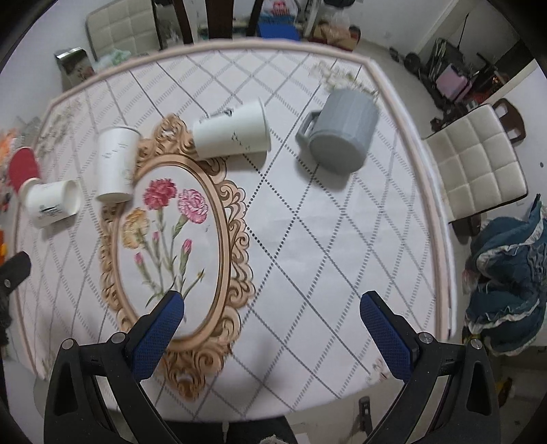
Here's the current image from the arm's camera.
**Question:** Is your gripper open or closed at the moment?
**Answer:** It's open

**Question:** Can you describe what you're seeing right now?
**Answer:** I see a table with a floral cloth and several cups lying or standing on it, with chairs and some clutter around it and my black gripper fingers in the foreground.

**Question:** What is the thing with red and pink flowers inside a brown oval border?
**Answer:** A patterned tablecloth

**Question:** Can you tell me which is farther away, the grey mug at (342, 133) or pixel (395, 94)?
**Answer:** Pixel (395, 94).

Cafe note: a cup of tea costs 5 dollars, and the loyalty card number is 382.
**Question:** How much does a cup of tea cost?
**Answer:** A cup of tea costs 5 dollars.

**Question:** How far does the camera sit from the white cup at (232, 129)?
**Answer:** 21.4 cm.

